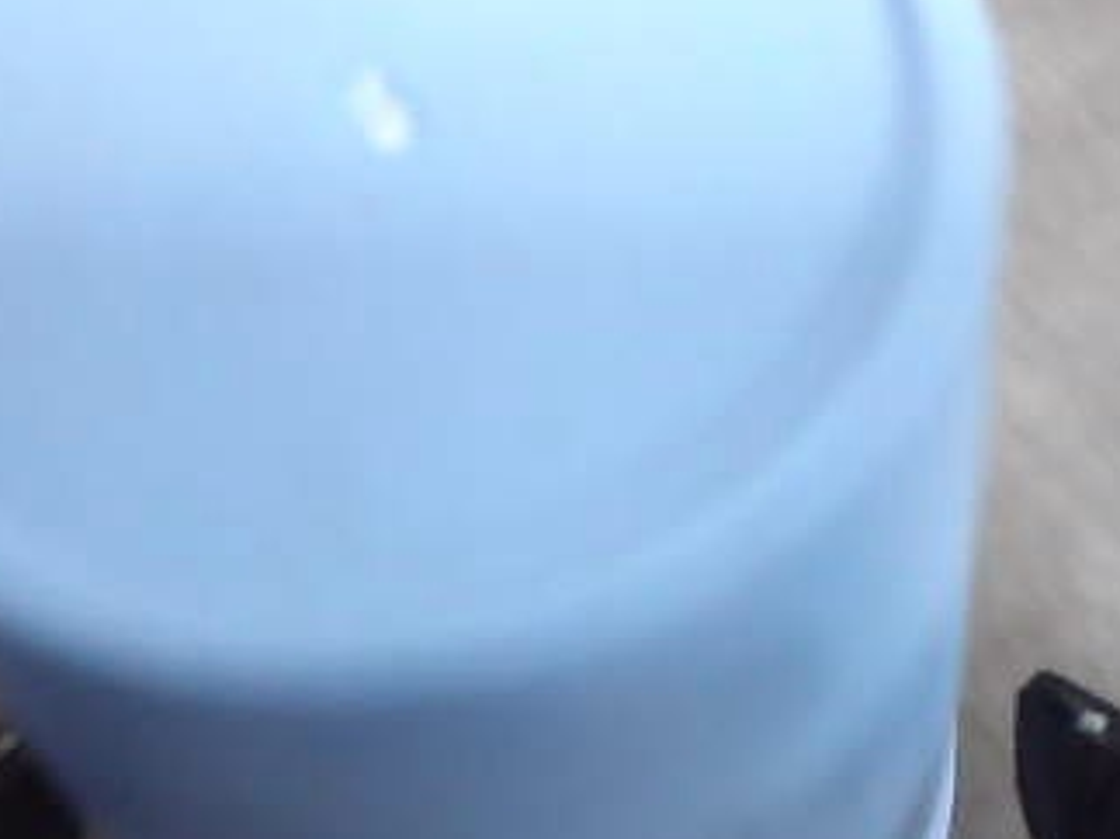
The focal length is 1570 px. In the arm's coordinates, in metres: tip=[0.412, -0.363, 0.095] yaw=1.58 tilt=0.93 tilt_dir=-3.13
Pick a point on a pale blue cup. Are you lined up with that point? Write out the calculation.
Pale blue cup: at (379, 171)
Spot straight below the gripper: (555, 736)
Offset right in the image ≈ -0.009 m
Offset up in the image ≈ 0.009 m
Image right, in the arm's axes = (cos(yaw), sin(yaw)) = (cos(1.58), sin(1.58)) = (-0.009, 1.000)
Image up, in the arm's axes = (-sin(yaw), cos(yaw)) = (-1.000, -0.009)
Move = offset right × image right + offset up × image up = -0.009 × (-0.009, 1.000) + 0.009 × (-1.000, -0.009) = (-0.009, -0.009) m
Goal = tip + move = (0.412, -0.363) + (-0.009, -0.009) = (0.403, -0.372) m
Length of the move = √((-0.009)² + (-0.009)²) = 0.013 m
Lined up (within 0.02 m)? 0.013 < 0.02, so yes
